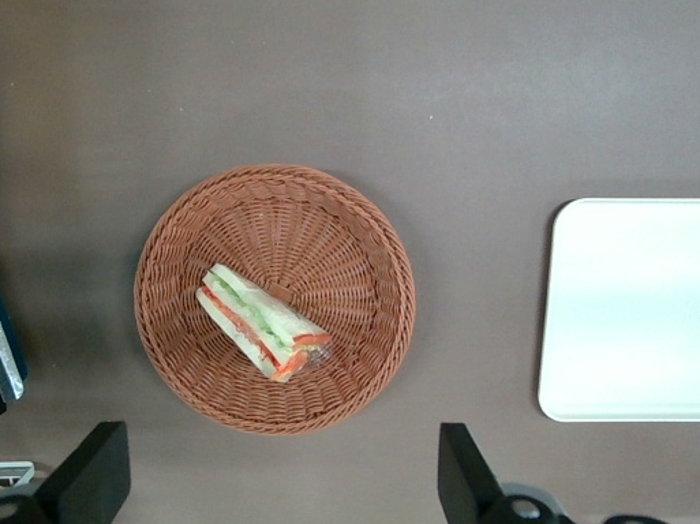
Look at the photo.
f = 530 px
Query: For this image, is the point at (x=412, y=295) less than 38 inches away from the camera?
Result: Yes
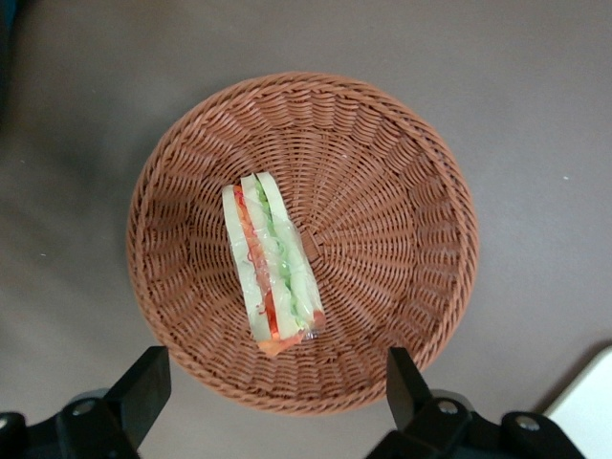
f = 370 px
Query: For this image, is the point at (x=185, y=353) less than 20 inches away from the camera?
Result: Yes
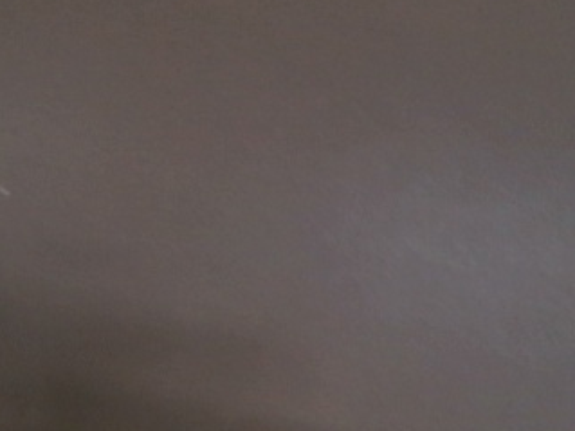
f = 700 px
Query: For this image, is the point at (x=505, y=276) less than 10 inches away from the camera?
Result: No
